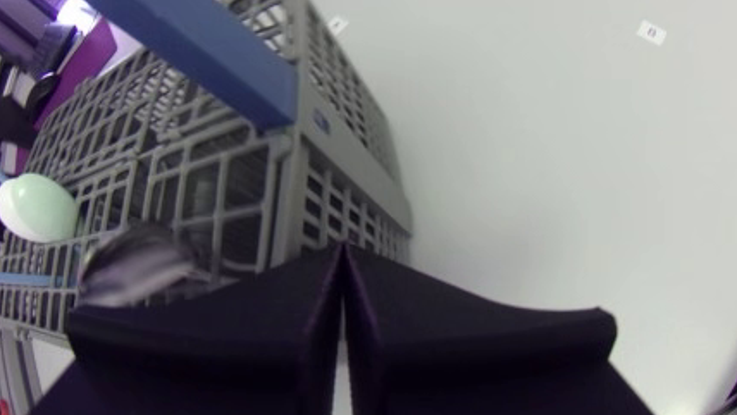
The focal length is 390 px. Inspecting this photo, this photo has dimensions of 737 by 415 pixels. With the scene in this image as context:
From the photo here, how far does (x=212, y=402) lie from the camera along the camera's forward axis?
4.1 cm

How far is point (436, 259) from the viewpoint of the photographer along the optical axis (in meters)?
0.195

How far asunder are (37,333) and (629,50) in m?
0.334

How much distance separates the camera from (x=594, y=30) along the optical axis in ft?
0.639

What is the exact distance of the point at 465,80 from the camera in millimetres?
222

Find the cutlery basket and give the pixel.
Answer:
[328,154]

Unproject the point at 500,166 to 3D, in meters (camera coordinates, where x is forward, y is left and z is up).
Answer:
(0.197, -0.069, 0.020)

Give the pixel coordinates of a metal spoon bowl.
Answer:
(140,269)

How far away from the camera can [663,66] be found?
0.557ft

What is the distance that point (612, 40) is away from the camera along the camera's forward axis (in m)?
0.188

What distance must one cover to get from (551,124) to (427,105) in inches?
2.94

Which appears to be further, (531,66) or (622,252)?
(531,66)

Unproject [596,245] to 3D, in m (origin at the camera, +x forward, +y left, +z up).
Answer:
(0.164, -0.108, -0.021)

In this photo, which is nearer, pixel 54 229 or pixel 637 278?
pixel 54 229

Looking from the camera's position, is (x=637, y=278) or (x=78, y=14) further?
(x=78, y=14)

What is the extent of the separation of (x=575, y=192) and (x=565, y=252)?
0.101 ft

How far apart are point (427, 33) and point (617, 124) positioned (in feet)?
0.456

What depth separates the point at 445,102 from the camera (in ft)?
0.729

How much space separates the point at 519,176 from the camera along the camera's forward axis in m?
0.191
